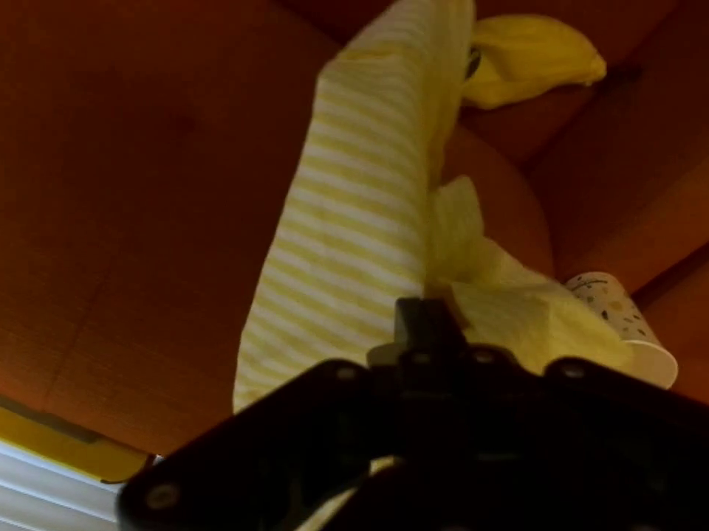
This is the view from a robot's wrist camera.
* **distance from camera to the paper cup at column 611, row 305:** 51 centimeters
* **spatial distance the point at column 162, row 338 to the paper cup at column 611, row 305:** 39 centimeters
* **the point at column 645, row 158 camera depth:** 53 centimeters
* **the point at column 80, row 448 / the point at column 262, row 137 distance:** 27 centimeters
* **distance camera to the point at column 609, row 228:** 55 centimeters
